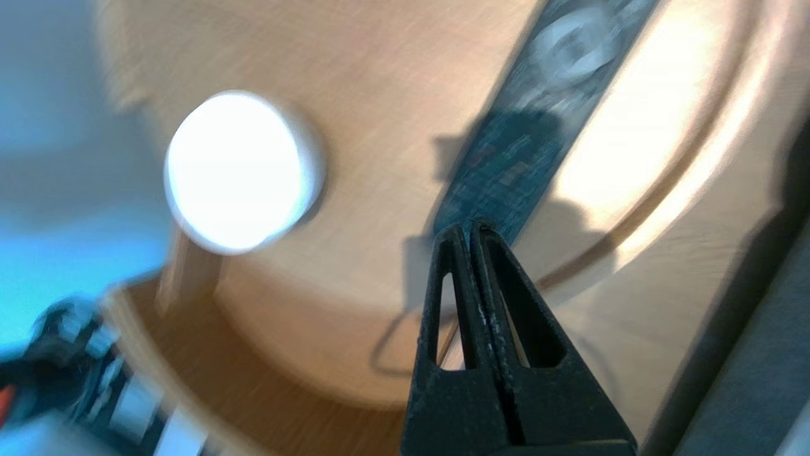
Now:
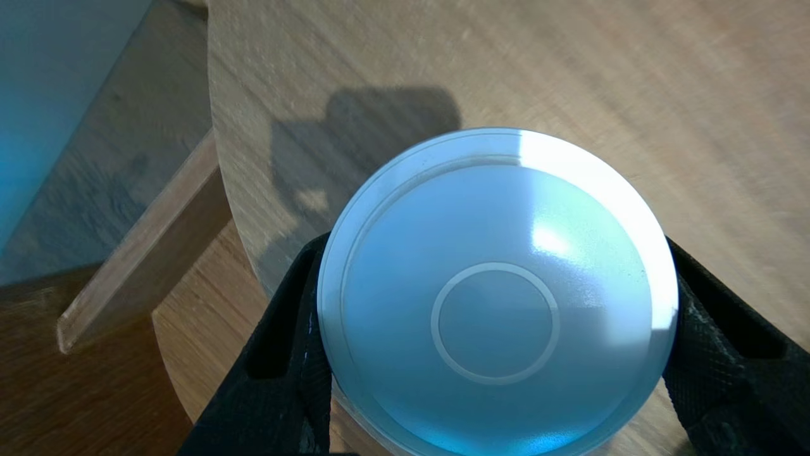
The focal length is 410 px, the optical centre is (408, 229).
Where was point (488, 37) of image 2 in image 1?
[253, 42]
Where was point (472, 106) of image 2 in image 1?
[260, 78]
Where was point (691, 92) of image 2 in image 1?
[348, 20]
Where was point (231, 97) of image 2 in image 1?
[171, 124]
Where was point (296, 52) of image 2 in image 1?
[186, 91]
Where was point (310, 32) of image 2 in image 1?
[187, 79]
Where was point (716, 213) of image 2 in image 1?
[389, 74]
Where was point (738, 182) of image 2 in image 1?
[392, 53]
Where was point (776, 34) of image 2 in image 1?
out of view
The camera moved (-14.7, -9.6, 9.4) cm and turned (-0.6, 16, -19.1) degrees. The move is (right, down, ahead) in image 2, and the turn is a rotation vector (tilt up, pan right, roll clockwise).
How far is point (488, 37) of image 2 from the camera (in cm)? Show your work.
Same point in image 1: (253, 42)
Lens distortion: small
Without the rotation = (253, 42) rotated by (0.6, -16, 19.1) degrees = (191, -56)
Parallax in x = 191 - 488 = -297 px
Pixels from centre = 191 - 408 = -217 px
Depth = (focal length * move right - pixels from centre * move ahead) / parallax = (410 * (-14.7) - (-217) * 9.4) / (-297) = (-6027 - (-2039.8)) / (-297) = -3987.2 / (-297) = 13.4 cm
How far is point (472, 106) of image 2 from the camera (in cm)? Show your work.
Same point in image 1: (260, 78)
Lens distortion: small
Without the rotation = (260, 78) rotated by (0.6, -16, 19.1) degrees = (185, -14)
Parallax in x = 185 - 472 = -287 px
Pixels from centre = 185 - 408 = -223 px
Depth = (focal length * move right - pixels from centre * move ahead) / parallax = (410 * (-14.7) - (-223) * 9.4) / (-287) = (-6027 - (-2096.2)) / (-287) = -3930.8 / (-287) = 13.7 cm
